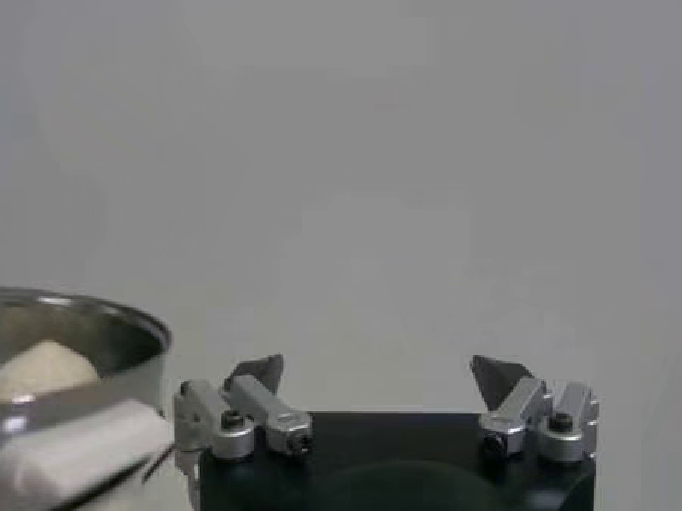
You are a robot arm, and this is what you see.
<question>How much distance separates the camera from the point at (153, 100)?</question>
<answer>698 mm</answer>
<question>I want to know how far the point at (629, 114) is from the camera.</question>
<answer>445 mm</answer>
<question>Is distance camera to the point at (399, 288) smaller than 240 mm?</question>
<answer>nope</answer>
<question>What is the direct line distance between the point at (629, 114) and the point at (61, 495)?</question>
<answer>506 mm</answer>
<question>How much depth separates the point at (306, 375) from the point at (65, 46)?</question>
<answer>182 mm</answer>
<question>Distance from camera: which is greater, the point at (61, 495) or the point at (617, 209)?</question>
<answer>the point at (617, 209)</answer>
